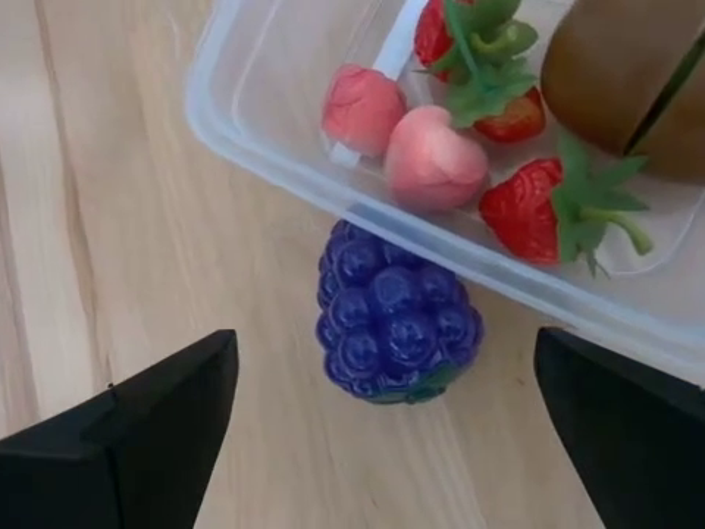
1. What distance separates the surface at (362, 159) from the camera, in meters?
0.182 m.
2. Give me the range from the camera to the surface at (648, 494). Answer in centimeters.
Somewhere near 7.3 cm.
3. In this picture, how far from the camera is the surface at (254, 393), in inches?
Looks like 7.4 in.
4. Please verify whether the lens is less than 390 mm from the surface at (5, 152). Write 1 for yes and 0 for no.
1
